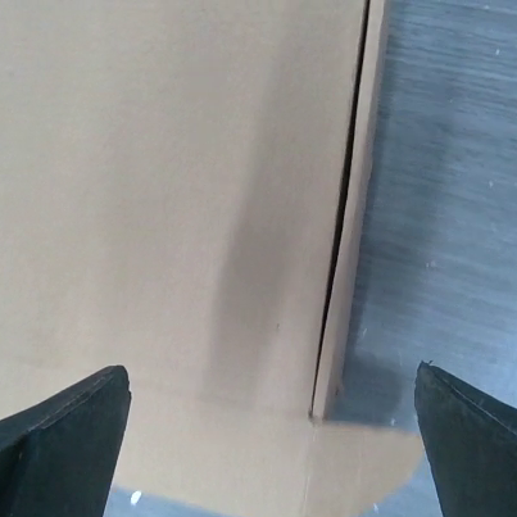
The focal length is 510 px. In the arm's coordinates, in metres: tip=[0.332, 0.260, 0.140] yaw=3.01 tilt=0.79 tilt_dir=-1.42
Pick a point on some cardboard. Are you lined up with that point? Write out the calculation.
Cardboard: pixel (117, 180)
Where the gripper would land, going straight down: (308, 339)
Gap right in the picture ≈ -0.084 m
Gap up in the picture ≈ 0.066 m
Picture right, in the arm's axes = (cos(yaw), sin(yaw)) = (cos(3.01), sin(3.01)) = (-0.991, 0.131)
Picture up, in the arm's axes = (-sin(yaw), cos(yaw)) = (-0.131, -0.991)
Move = gap right * picture right + gap up * picture up = -0.084 * (-0.991, 0.131) + 0.066 * (-0.131, -0.991) = (0.075, -0.076) m
Target = tip + move = (0.332, 0.260) + (0.075, -0.076) = (0.407, 0.184) m
Length of the move = sqrt(0.075^2 + (-0.076)^2) = 0.107 m
Lined up (within 0.02 m)? 0.107 >= 0.02, so no
